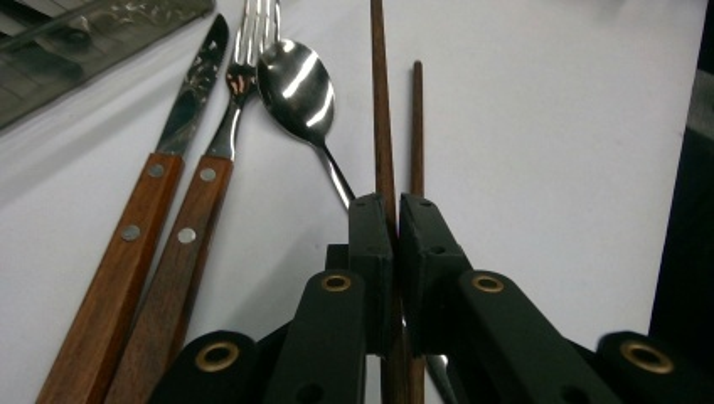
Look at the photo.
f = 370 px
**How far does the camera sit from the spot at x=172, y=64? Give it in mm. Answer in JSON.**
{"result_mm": 185}

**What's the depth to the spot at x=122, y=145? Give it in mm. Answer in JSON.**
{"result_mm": 158}

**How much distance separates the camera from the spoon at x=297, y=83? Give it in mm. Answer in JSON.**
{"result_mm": 170}

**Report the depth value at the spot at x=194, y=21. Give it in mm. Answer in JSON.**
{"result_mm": 203}

